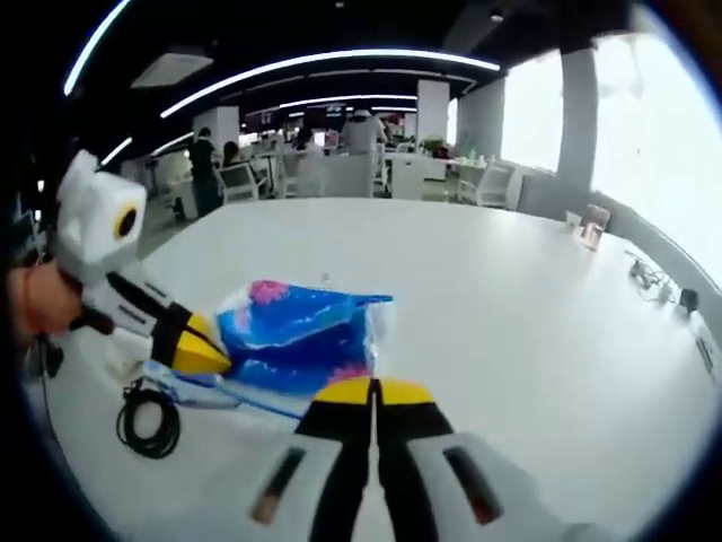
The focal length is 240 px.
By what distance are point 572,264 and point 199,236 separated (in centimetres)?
117.8

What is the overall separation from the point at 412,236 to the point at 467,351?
14.53 inches

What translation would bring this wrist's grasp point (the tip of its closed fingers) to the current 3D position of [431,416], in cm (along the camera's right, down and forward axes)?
(1.0, -0.6, -5.8)

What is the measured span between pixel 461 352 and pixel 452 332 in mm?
39

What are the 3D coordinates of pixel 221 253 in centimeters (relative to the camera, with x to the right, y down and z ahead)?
(-39.4, -5.4, 53.4)

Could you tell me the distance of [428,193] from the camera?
3.984m

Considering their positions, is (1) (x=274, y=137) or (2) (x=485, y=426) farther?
(1) (x=274, y=137)

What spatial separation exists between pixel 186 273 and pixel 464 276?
639 millimetres

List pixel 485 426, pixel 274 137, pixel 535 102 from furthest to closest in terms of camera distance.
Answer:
pixel 274 137, pixel 535 102, pixel 485 426

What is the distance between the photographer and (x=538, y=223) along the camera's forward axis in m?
0.769

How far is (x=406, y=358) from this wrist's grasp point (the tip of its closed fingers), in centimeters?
16.9

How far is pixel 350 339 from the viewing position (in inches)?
5.68

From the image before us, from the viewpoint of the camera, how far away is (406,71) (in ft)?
11.518

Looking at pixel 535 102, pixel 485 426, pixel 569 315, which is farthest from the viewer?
pixel 535 102

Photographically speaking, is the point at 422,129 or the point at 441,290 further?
the point at 422,129

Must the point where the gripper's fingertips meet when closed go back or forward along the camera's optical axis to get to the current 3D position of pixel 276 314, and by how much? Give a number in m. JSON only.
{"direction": "forward", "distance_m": 0.050}

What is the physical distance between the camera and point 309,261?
491 mm

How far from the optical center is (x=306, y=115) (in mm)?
2652

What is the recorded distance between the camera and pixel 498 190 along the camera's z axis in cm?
223.4

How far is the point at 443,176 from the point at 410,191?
102.79 inches

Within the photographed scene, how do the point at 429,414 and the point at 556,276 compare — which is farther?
the point at 556,276

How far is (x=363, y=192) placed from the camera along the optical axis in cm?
120.3

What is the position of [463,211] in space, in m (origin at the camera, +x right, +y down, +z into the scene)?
(0.340, -0.230, 0.807)

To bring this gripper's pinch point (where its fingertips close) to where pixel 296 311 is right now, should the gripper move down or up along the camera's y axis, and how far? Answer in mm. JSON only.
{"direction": "up", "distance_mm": 26}

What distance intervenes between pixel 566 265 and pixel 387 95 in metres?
5.867

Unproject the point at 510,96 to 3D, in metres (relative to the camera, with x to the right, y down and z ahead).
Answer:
(2.314, -2.947, 2.568)

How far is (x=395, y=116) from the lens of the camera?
15.668 feet
